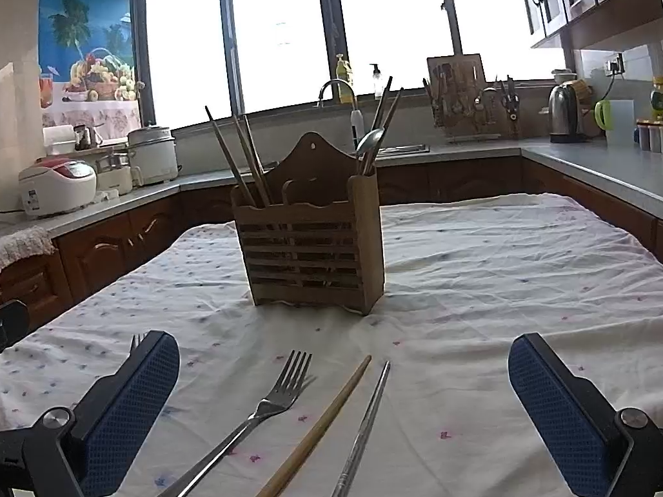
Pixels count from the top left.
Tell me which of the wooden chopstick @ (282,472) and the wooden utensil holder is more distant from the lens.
wooden utensil holder

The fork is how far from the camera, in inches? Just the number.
9.2

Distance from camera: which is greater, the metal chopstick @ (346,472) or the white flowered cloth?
white flowered cloth

